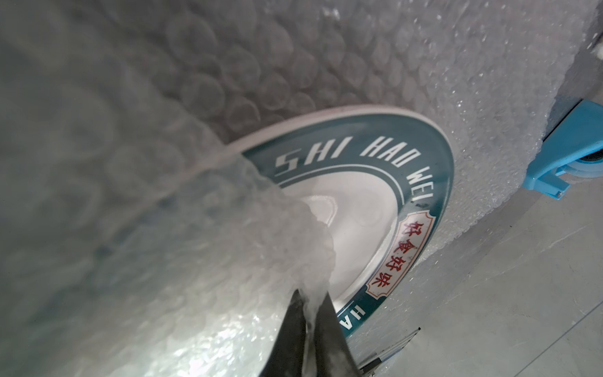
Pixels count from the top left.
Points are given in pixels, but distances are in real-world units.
**Any idea how far the spot at pixel <301, 103> is from the spot at pixel <300, 144>?**
About 0.5 inches, straight-line.

**From where this photo was taken, how far away is the spot at pixel <300, 144>?**
It's 2.9 inches away.

**Tell which is farther away: the spot at pixel <537, 63> or the spot at pixel <301, 103>.**
The spot at pixel <537, 63>.

**Looking at this photo, what's the depth of the spot at pixel <329, 207>?**
Around 4.2 inches.

**In this image, is the spot at pixel <356, 86> over 5.8 inches away from the camera? Return a boolean.**
False

